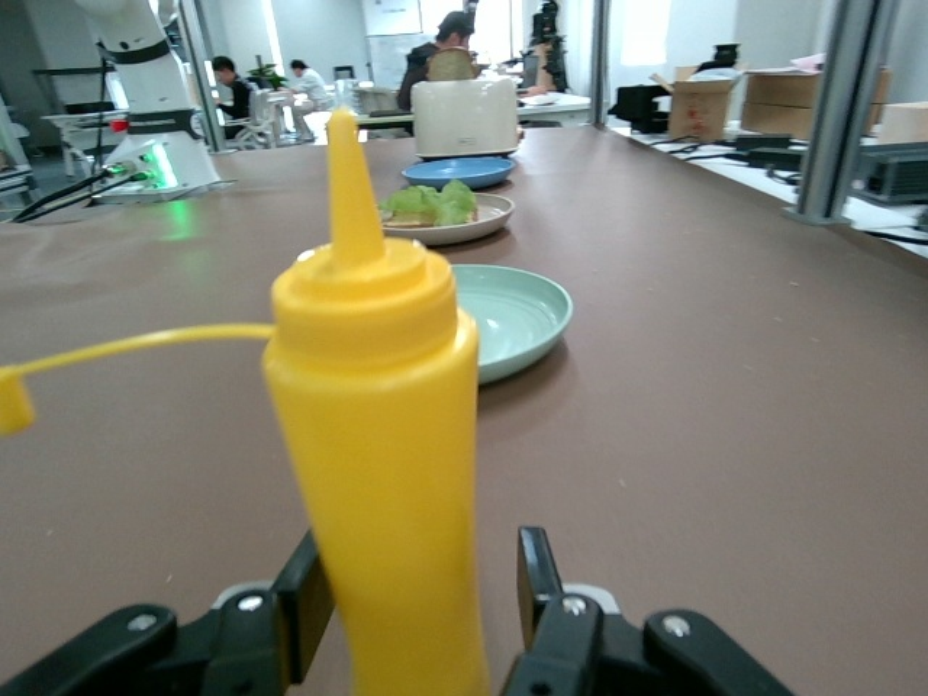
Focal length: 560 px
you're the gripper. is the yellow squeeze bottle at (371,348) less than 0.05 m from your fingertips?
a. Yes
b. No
b
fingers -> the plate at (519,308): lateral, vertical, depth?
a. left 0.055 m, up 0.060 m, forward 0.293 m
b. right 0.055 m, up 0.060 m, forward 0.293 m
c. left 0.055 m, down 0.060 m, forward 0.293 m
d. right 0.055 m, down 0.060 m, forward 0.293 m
b
